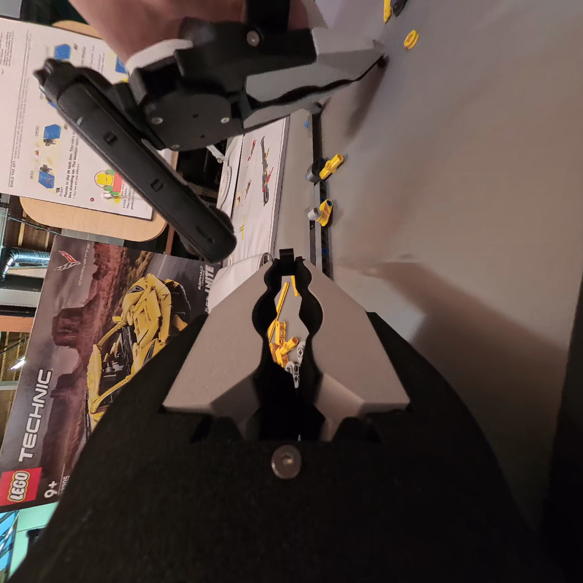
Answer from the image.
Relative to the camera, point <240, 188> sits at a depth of 17.5 in.
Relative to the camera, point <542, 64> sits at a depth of 3.7 in.
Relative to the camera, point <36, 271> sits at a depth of 156.8 in.
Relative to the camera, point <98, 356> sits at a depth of 15.1 in.
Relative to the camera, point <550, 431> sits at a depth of 3.1 in.
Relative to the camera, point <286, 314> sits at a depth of 9.6 in.
